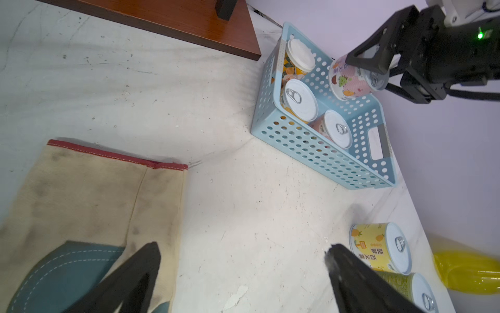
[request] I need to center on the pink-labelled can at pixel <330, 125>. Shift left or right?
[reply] right
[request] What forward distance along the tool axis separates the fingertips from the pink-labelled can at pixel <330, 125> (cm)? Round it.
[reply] 24 centimetres
